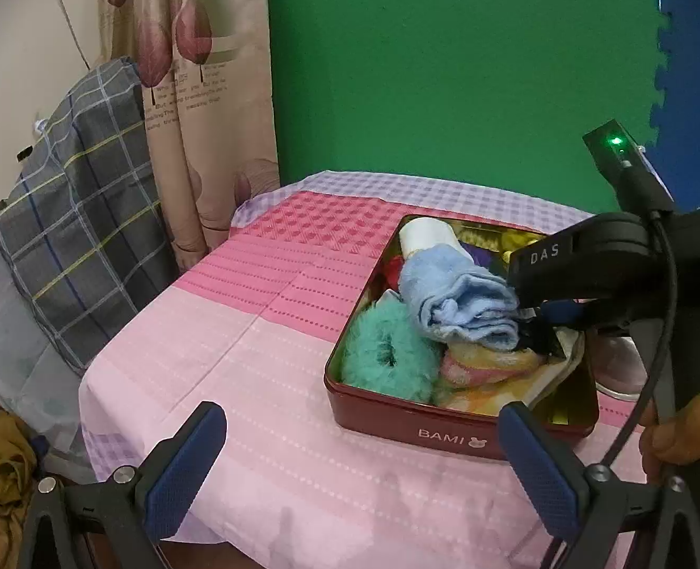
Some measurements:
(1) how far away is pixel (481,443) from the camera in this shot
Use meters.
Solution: About 0.16 meters.
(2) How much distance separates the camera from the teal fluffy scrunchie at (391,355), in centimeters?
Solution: I'd say 21 centimeters.
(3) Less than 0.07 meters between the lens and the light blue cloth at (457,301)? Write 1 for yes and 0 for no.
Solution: 0
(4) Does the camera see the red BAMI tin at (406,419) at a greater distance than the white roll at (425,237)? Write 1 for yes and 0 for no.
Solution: 0
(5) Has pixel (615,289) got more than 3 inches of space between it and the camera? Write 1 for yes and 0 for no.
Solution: 1
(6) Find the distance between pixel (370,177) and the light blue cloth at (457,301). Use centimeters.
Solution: The distance is about 47 centimeters.
